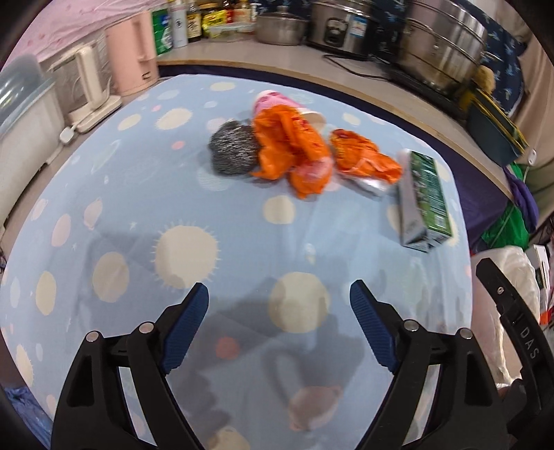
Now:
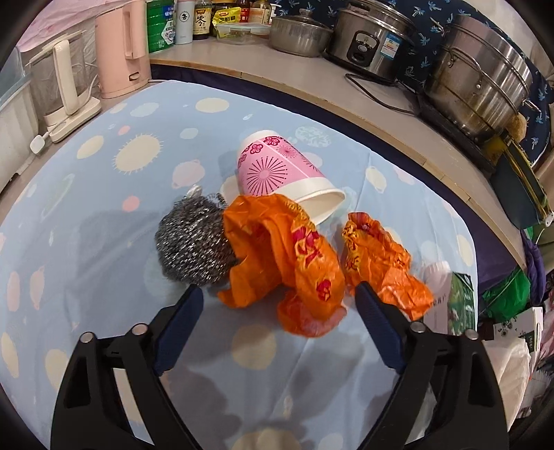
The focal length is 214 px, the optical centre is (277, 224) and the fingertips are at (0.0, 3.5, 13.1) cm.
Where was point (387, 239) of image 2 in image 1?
[360, 137]
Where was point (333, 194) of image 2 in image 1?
[316, 114]
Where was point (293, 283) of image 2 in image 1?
[297, 147]
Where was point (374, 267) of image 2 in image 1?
[353, 152]
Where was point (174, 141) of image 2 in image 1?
[200, 109]
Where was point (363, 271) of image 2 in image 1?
[347, 155]
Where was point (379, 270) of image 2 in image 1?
[357, 152]
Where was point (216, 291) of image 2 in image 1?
[250, 174]
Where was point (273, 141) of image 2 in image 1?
[275, 94]
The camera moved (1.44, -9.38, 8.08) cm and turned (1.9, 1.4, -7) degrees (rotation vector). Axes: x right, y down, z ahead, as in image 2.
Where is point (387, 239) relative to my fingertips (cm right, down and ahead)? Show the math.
Same point in image 1: (360, 137)
Lens distortion: too large to triangulate
Depth: about 14.7 cm
Right of the camera: about 8.4 cm
Down from the camera: about 1.1 cm
Offset = (right, down, depth) - fingertips = (8.4, 1.1, 14.7) - (0.0, 3.5, 13.1) = (8.4, -2.4, 1.6) cm
Between the fingers? no
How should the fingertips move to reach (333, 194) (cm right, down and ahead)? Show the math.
Same point in image 1: (316, 114)
Lens distortion: too large to triangulate
Depth: about 17.2 cm
Right of the camera = (x - centre x) * depth / focal length = (333 - 277) * 17.2 / 214 = 4.5 cm
Down from the camera = (y - centre y) * depth / focal length = (194 - 224) * 17.2 / 214 = -2.4 cm
Offset = (right, down, depth) - fingertips = (4.5, -2.4, 17.2) - (0.0, 3.5, 13.1) = (4.5, -5.9, 4.1) cm
Between the fingers? no
